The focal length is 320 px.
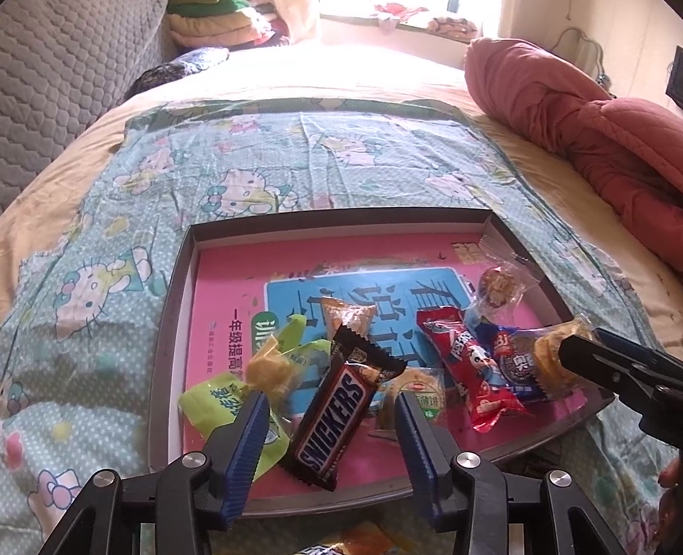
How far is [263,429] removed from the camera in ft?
0.327

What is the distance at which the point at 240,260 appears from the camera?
26.5 centimetres

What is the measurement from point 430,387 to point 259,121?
507 mm

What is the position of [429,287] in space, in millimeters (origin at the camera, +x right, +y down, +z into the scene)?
(74, 7, 262)

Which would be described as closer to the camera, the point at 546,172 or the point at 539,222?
the point at 539,222

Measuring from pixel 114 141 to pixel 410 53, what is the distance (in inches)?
106.26

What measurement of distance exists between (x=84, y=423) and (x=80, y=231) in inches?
9.52

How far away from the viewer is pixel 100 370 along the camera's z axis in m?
0.176

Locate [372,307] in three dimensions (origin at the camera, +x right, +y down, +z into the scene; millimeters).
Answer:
(22, 21, 223)

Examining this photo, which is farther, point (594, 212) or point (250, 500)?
point (594, 212)

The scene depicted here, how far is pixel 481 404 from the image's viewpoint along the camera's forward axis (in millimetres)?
153

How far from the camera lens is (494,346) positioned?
193mm

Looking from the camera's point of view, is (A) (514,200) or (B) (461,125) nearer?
(A) (514,200)

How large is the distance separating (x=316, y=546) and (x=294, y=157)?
41.9cm

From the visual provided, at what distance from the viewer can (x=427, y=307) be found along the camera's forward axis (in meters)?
0.246

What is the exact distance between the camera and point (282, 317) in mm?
228

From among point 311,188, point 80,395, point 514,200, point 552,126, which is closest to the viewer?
point 80,395

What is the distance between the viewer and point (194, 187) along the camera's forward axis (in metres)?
0.347

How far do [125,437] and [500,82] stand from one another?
0.887 m

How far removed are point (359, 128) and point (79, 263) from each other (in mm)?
453

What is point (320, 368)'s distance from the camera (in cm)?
20.0

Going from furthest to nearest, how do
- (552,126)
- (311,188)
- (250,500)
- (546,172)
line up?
(552,126), (546,172), (311,188), (250,500)

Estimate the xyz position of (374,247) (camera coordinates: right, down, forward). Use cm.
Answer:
(3.0, -2.8, 29.1)
